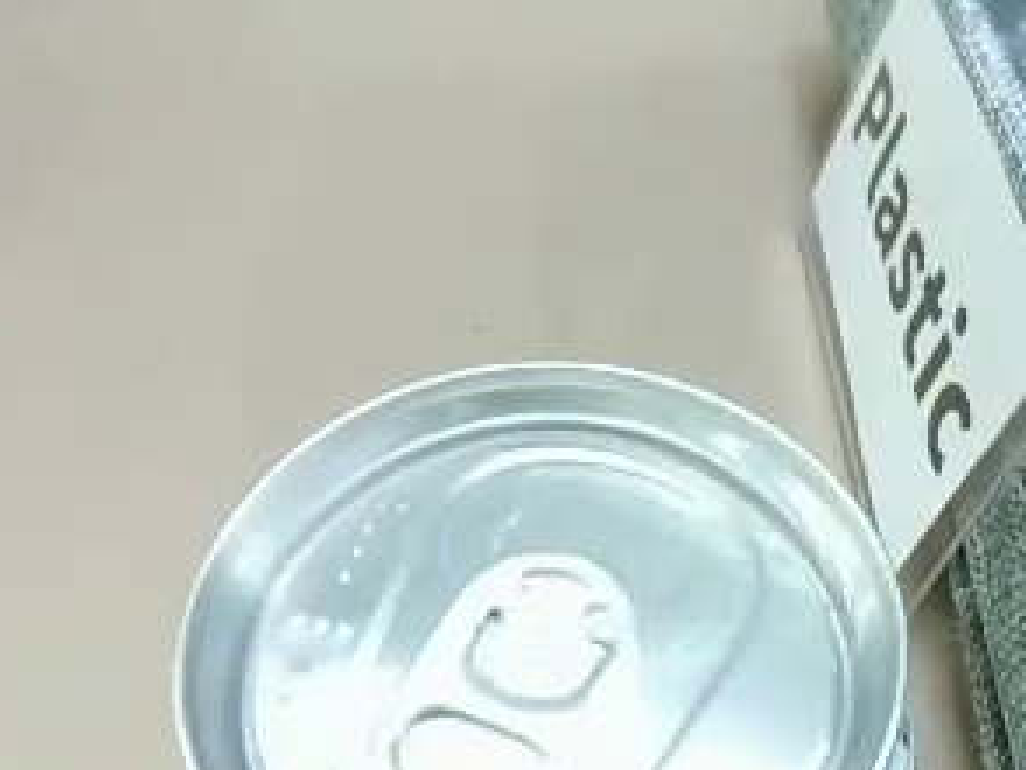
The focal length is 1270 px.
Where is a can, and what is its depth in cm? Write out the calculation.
Pixel: (544, 652)
Endpoints: (190, 768), (904, 730)
Span in the image = √((904 − 190)² + (768 − 730)²) = 715 px
True span ≈ 5.1 cm
Depth = focal length × true span ÷ span in the image = 1270 × 5.1 ÷ 715 = 9.1 cm
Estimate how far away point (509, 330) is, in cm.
28.6
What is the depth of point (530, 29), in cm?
36.0
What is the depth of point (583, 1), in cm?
36.9
